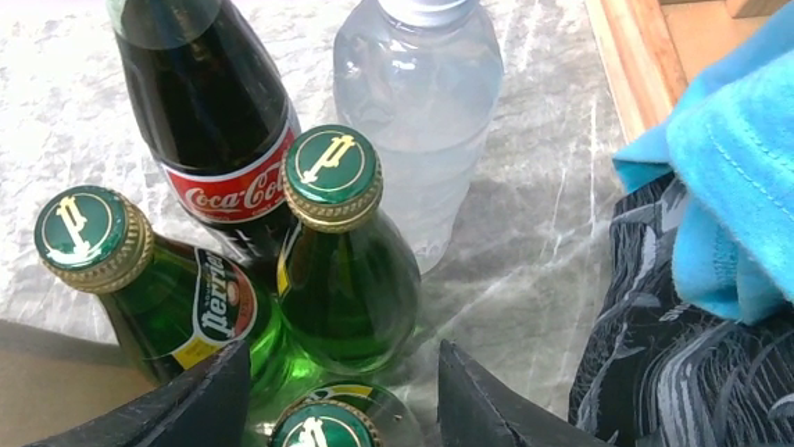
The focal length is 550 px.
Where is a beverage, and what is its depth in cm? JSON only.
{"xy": [208, 99], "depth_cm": 17.0}
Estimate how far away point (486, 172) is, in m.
0.35
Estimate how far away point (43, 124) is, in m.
0.38
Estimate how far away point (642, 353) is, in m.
0.20
